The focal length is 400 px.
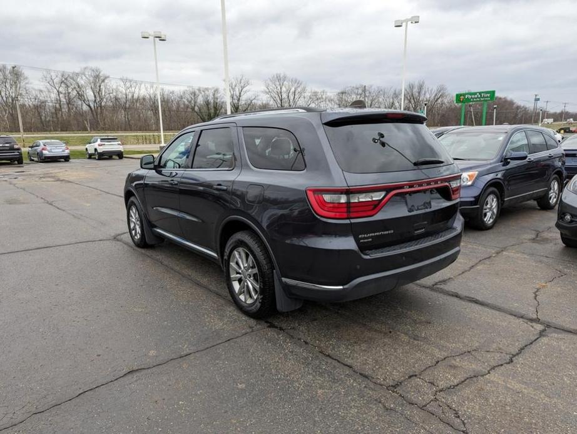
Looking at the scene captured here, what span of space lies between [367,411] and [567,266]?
407cm

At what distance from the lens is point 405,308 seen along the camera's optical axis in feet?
12.7

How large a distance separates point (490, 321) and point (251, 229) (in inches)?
91.4

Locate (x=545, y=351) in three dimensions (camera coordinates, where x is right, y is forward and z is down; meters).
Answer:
(1.99, 3.10, 1.04)

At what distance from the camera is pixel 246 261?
12.1 ft

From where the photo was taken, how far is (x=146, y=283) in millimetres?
4629

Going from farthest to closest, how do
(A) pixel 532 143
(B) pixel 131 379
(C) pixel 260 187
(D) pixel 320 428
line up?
(A) pixel 532 143
(C) pixel 260 187
(B) pixel 131 379
(D) pixel 320 428

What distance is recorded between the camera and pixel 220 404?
2.55 meters

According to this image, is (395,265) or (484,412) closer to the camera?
(484,412)

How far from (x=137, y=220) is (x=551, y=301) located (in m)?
5.34

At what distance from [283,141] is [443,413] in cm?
229

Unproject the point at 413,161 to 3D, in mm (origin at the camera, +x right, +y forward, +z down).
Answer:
(1052, 3371, -467)

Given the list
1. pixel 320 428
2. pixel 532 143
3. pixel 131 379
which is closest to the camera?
pixel 320 428

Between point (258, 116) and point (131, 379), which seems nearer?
point (131, 379)

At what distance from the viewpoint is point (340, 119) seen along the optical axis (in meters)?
3.20

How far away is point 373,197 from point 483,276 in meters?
2.59

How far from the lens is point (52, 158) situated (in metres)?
27.3

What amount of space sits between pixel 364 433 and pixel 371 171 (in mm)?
1758

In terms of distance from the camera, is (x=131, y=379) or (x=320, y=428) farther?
(x=131, y=379)

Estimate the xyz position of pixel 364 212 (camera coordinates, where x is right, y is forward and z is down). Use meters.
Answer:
(0.56, 2.94, -0.03)

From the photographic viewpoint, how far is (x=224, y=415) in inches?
96.7

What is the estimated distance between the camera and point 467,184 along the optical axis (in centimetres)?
667

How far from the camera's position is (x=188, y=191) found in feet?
14.4
